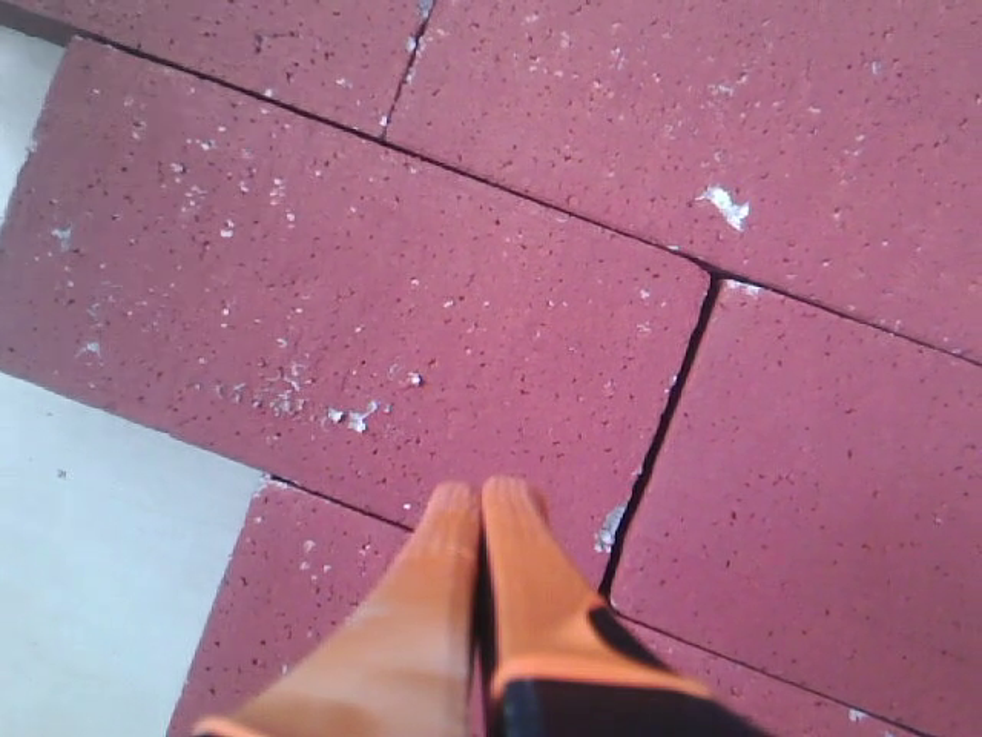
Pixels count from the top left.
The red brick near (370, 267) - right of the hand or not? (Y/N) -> N
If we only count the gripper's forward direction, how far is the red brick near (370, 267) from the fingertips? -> Around 15.1 centimeters
